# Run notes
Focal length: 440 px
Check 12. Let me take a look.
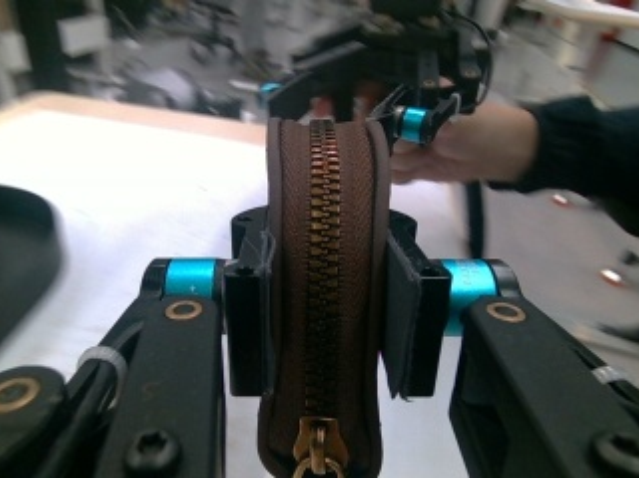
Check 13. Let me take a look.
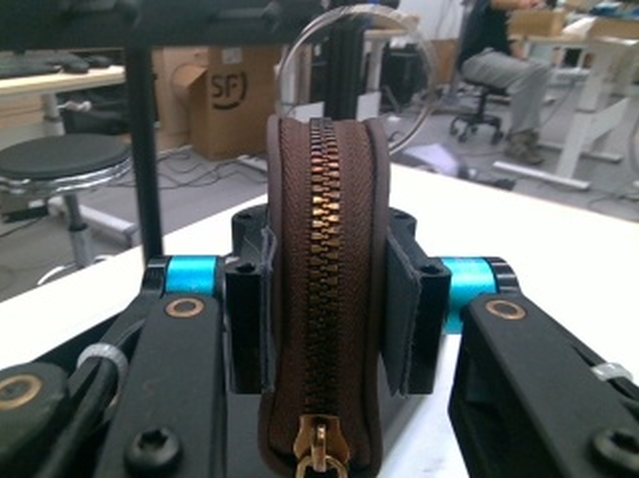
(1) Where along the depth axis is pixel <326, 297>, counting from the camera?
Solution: Around 9.3cm.
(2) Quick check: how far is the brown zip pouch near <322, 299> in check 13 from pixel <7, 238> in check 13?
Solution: About 191.8cm apart.
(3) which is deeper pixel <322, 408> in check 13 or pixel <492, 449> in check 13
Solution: Pixel <322, 408> in check 13, I'd say.
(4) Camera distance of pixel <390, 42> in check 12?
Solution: 26.5cm.
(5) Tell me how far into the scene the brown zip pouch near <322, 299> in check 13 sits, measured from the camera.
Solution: Its depth is about 9.3cm.
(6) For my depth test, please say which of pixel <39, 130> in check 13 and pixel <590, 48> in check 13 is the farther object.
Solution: It would be pixel <590, 48> in check 13.
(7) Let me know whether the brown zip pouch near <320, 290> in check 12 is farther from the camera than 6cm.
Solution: yes
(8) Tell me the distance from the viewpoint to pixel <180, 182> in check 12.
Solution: Pixel <180, 182> in check 12 sits about 41.3cm away.
